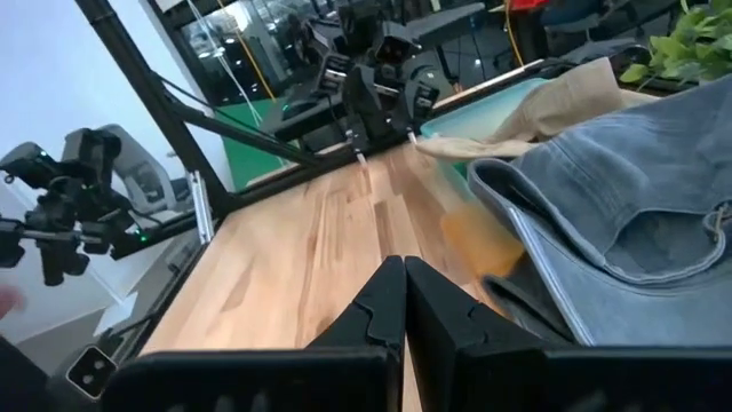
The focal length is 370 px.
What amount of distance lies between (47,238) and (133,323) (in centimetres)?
25.1

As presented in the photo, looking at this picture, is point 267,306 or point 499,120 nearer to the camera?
point 267,306

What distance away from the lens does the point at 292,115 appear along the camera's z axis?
1157 mm

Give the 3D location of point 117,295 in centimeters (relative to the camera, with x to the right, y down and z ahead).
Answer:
(-163.4, 57.2, 238.1)

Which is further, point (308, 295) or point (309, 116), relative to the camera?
point (309, 116)

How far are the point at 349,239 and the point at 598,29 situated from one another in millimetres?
2607

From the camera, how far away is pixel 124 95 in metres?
2.739

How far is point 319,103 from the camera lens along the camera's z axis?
1135mm

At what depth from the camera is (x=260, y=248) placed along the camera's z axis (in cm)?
56.2

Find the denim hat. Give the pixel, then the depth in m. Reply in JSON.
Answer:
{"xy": [641, 196], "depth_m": 0.233}

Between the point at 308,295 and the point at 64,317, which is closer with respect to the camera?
the point at 308,295

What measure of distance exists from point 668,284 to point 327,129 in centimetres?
101.2

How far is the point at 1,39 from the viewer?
2.160m

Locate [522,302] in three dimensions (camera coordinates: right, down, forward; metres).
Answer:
(0.092, 0.058, 0.224)

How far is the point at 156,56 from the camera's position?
2.949 meters

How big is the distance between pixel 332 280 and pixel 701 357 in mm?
391

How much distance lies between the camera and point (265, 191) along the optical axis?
2.509 feet

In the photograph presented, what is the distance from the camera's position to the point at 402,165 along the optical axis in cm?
62.0
